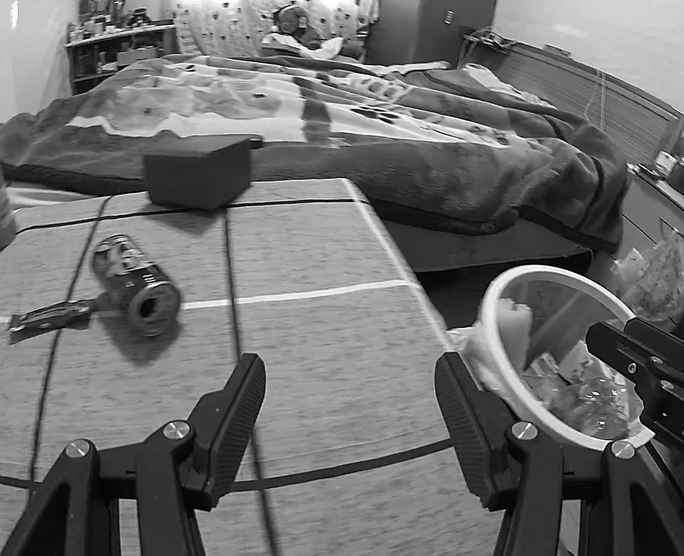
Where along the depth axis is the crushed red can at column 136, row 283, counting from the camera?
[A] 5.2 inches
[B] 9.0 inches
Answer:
B
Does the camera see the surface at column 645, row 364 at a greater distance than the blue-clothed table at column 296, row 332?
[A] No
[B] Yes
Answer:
A
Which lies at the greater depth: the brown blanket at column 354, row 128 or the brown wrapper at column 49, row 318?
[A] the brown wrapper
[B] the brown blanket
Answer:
B
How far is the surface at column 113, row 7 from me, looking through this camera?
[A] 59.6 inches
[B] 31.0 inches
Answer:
A
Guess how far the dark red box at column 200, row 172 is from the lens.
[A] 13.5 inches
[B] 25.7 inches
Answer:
A
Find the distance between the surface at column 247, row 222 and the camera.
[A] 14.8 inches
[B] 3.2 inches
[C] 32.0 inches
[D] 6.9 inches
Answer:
A
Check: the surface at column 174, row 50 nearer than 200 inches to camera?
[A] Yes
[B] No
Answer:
A
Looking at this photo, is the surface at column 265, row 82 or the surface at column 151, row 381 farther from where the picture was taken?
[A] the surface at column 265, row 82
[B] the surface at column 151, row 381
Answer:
A
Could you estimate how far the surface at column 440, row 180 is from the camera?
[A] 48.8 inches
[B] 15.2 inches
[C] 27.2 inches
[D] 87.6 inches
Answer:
C
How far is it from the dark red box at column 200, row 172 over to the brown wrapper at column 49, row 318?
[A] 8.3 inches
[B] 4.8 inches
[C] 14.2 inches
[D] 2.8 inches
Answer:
A
